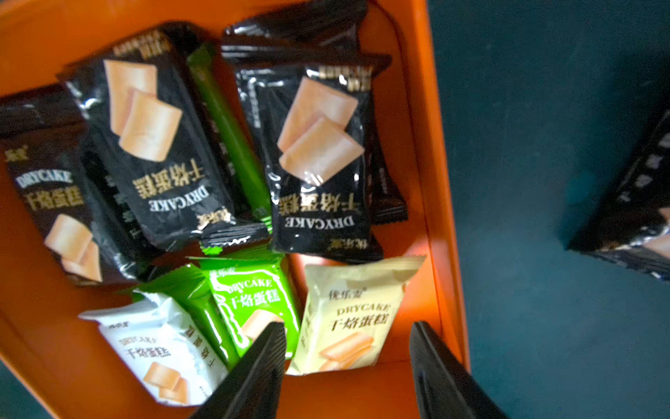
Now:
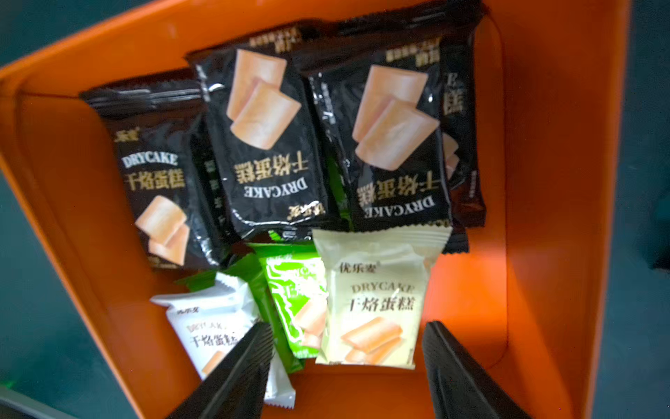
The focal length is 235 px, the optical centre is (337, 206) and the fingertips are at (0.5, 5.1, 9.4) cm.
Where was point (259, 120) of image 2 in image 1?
[146, 132]
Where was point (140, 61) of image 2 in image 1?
[17, 77]
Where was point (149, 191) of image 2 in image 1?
[50, 210]
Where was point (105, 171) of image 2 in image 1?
[1, 192]
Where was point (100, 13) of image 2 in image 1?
out of view
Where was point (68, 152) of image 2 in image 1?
out of view
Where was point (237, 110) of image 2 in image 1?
[120, 123]
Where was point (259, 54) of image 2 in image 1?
[126, 63]
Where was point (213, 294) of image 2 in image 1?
[139, 309]
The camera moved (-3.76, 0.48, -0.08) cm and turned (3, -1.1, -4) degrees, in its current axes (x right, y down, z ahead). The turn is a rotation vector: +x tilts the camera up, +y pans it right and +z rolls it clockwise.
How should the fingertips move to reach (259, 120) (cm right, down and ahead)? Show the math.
Match in image 1: (146, 132)
Lens distortion: small
Without the rotation = (146, 132) rotated by (-3, 1.1, 4) degrees = (161, 134)
Parallax in x = 161 - 259 = -98 px
Pixels from centre = 161 - 337 = -176 px
Depth = (focal length * move right - pixels from centre * move ahead) / parallax = (235 * (-3.76) - (-176) * (-0.08)) / (-98) = (-883.6 - 14.08) / (-98) = -897.68 / (-98) = 9.2 cm
Right of the camera ≈ -3.0 cm
Down from the camera ≈ -3.1 cm
Offset = (right, down, depth) - fingertips = (-3.0, -3.1, 9.2) - (0.5, 5.1, 9.4) = (-3.5, -8.2, -0.2) cm
Would closing now pinch that exact spot? no
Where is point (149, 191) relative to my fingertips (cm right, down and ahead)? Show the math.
Match in image 1: (50, 210)
Lens distortion: small
Without the rotation = (50, 210) rotated by (-3, 1.1, 4) degrees = (61, 203)
Parallax in x = 61 - 149 = -88 px
Pixels from centre = 61 - 337 = -276 px
Depth = (focal length * move right - pixels from centre * move ahead) / parallax = (235 * (-3.76) - (-276) * (-0.08)) / (-88) = (-883.6 - 22.08) / (-88) = -905.68 / (-88) = 10.3 cm
Right of the camera = (x - centre x) * depth / focal length = (149 - 337) * 10.3 / 235 = -8.2 cm
Down from the camera = (y - centre y) * depth / focal length = (191 - 206) * 10.3 / 235 = -0.7 cm
Offset = (right, down, depth) - fingertips = (-8.2, -0.7, 10.3) - (0.5, 5.1, 9.4) = (-8.7, -5.8, 0.9) cm
Would closing now pinch that exact spot? no
